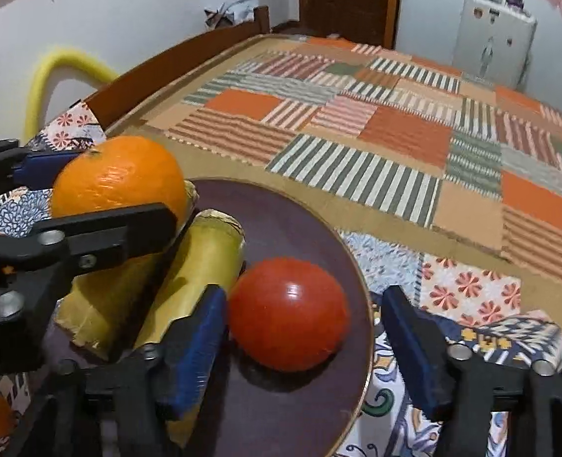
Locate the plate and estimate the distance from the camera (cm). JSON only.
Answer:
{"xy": [281, 433], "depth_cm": 10.8}

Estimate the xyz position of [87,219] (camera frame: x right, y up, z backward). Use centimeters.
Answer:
(-6.0, 0.2, -8.2)

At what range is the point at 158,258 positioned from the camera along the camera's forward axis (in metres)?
0.15

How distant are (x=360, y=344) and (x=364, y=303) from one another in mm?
20

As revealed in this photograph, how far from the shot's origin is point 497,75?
105.7 centimetres

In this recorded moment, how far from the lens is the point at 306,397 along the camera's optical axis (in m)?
0.12

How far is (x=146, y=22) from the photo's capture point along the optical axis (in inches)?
46.34

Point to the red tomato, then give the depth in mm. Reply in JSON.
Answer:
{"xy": [288, 312], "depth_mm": 109}

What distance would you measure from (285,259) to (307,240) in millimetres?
45

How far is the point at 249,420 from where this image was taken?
0.12 metres

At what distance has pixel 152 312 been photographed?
0.13 metres

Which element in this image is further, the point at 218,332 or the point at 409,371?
the point at 218,332

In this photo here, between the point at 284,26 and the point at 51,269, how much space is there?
2.86 meters

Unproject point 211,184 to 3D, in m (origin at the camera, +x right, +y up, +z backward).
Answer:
(-0.046, 0.029, -0.200)

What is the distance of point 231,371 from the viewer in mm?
134

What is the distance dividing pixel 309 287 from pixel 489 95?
0.98 meters

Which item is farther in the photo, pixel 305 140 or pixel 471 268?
pixel 305 140

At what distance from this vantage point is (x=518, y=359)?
0.412 feet
